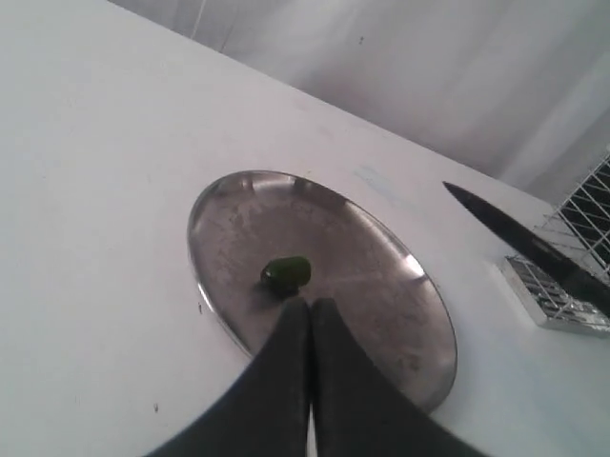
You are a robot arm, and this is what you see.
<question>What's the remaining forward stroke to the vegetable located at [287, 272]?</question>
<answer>214 millimetres.</answer>
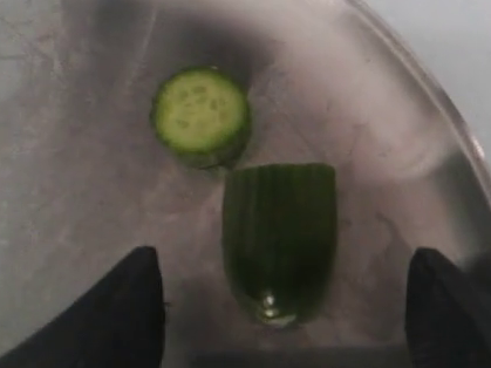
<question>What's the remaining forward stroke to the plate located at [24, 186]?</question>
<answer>30 millimetres.</answer>
